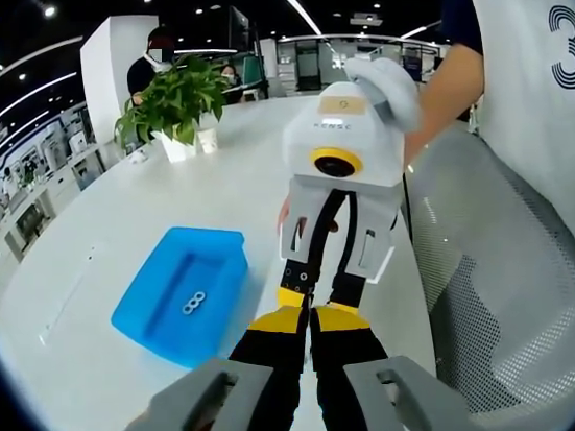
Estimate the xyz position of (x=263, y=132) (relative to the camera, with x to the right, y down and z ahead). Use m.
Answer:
(-0.095, -0.315, 0.793)

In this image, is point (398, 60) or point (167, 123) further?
point (398, 60)

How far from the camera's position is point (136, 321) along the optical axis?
7.79 inches

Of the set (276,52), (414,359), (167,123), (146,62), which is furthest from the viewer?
(276,52)

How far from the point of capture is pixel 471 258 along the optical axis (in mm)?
196

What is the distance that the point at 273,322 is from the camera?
9.2cm

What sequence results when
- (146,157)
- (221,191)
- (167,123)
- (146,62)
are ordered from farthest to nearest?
(146,62) > (146,157) > (167,123) > (221,191)

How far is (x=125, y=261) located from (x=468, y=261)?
523 millimetres

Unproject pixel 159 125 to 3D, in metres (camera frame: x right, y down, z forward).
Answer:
(-0.362, -0.242, 0.500)

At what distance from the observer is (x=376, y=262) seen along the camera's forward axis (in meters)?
0.138

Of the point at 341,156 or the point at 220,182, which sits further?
the point at 220,182

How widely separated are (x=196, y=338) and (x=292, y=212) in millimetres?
139

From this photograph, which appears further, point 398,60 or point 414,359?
point 398,60

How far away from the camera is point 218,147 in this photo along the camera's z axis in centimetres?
70.9

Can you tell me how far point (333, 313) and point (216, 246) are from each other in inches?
8.37

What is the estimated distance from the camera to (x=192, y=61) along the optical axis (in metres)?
0.509

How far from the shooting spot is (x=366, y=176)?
0.121 m

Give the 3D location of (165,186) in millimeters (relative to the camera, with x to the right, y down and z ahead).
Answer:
(-331, -75, 528)

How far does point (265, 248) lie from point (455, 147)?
12.91 inches

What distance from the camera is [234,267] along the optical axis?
245mm

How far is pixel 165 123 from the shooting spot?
509 millimetres

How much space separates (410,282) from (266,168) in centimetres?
40.2

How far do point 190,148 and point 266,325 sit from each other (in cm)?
70.3
